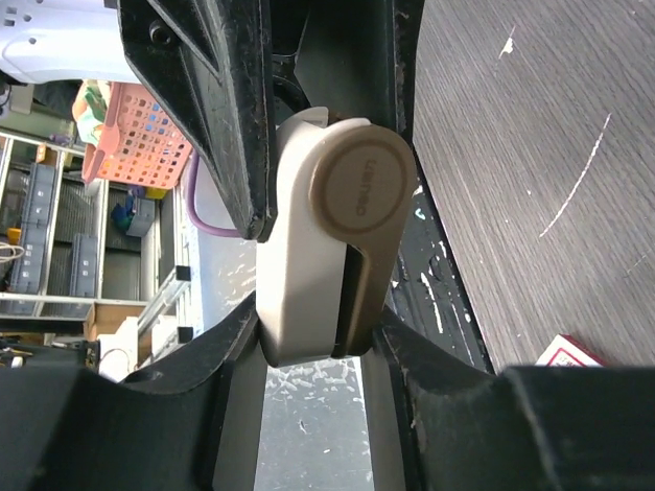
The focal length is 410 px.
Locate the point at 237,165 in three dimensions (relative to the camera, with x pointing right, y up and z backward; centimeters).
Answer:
(-2.0, 1.8, -9.0)

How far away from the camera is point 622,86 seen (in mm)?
235

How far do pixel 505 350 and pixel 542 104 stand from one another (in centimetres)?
16.3

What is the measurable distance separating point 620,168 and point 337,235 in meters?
0.219

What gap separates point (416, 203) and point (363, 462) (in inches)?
8.83

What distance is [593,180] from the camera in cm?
24.0

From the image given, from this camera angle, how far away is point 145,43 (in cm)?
11.8

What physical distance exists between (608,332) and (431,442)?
0.217m

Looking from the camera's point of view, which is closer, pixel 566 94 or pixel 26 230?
pixel 566 94

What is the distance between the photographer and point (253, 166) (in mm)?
86

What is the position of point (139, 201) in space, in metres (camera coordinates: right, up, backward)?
(-1.792, 0.422, -3.872)

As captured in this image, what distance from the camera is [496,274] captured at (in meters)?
0.280

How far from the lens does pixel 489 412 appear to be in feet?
0.138

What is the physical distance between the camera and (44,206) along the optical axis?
3.528 metres

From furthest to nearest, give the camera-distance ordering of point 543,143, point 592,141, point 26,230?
point 26,230 > point 543,143 > point 592,141

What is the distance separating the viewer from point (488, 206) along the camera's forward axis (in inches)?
11.52

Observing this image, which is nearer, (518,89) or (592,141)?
(592,141)

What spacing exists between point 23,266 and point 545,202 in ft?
12.963

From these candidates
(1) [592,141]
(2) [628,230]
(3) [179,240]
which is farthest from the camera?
(3) [179,240]

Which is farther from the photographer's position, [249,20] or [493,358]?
[493,358]

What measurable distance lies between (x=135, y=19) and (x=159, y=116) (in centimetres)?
68.3

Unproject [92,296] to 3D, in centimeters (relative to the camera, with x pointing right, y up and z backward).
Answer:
(-195.7, -42.2, -335.9)

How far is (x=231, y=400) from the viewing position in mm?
79
